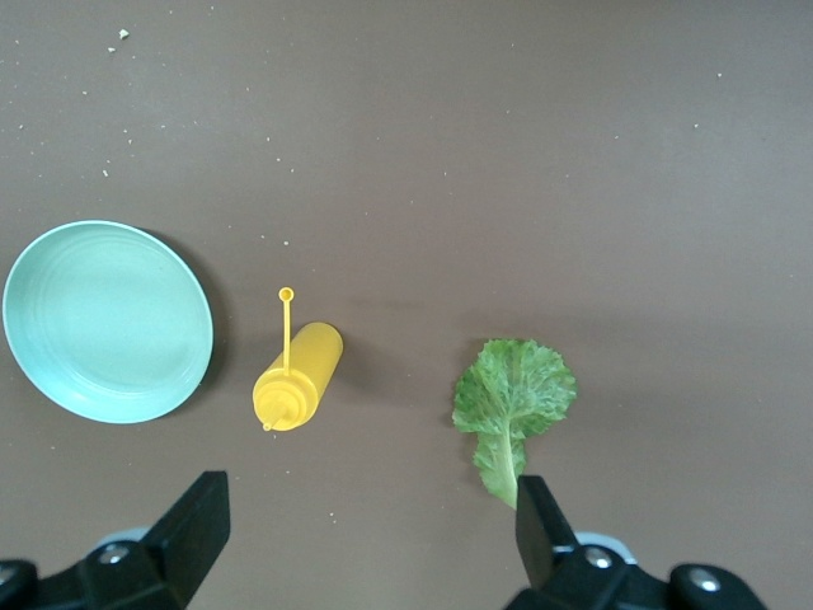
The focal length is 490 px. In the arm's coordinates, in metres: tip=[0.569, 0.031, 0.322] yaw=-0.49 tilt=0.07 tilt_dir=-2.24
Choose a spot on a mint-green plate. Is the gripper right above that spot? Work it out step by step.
Mint-green plate: at (108, 317)
Where the gripper would land: (399, 307)
Offset right in the image ≈ -0.289 m
Offset up in the image ≈ -0.006 m
Image right, in the arm's axes = (cos(yaw), sin(yaw)) = (cos(-0.49), sin(-0.49)) = (0.882, -0.471)
Image up, in the arm's axes = (-sin(yaw), cos(yaw)) = (0.471, 0.882)
Move = offset right × image right + offset up × image up = -0.289 × (0.882, -0.471) + (-0.006) × (0.471, 0.882) = (-0.258, 0.131) m
Target = tip + move = (0.569, 0.031) + (-0.258, 0.131) = (0.311, 0.162) m
Length of the move = √((-0.258)² + 0.131²) = 0.289 m
Lined up (within 0.02 m)? 0.289 ≥ 0.02, so no
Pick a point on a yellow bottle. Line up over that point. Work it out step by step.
Yellow bottle: at (288, 390)
Where the gripper would land: (399, 307)
Offset right in the image ≈ -0.075 m
Offset up in the image ≈ -0.031 m
Image right, in the arm's axes = (cos(yaw), sin(yaw)) = (cos(-0.49), sin(-0.49)) = (0.882, -0.471)
Image up, in the arm's axes = (-sin(yaw), cos(yaw)) = (0.471, 0.882)
Move = offset right × image right + offset up × image up = -0.075 × (0.882, -0.471) + (-0.031) × (0.471, 0.882) = (-0.081, 0.008) m
Target = tip + move = (0.569, 0.031) + (-0.081, 0.008) = (0.488, 0.039) m
Length of the move = √((-0.081)² + 0.008²) = 0.081 m
Lined up to begin with (within 0.02 m)? 0.081 ≥ 0.02, so no
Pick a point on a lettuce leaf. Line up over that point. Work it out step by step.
Lettuce leaf: at (515, 393)
Where the gripper would land: (399, 307)
Offset right in the image ≈ 0.111 m
Offset up in the image ≈ -0.083 m
Image right, in the arm's axes = (cos(yaw), sin(yaw)) = (cos(-0.49), sin(-0.49)) = (0.882, -0.471)
Image up, in the arm's axes = (-sin(yaw), cos(yaw)) = (0.471, 0.882)
Move = offset right × image right + offset up × image up = 0.111 × (0.882, -0.471) + (-0.083) × (0.471, 0.882) = (0.059, -0.125) m
Target = tip + move = (0.569, 0.031) + (0.059, -0.125) = (0.628, -0.094) m
Length of the move = √(0.059² + (-0.125)²) = 0.138 m
Lined up to begin with (within 0.02 m)? 0.138 ≥ 0.02, so no
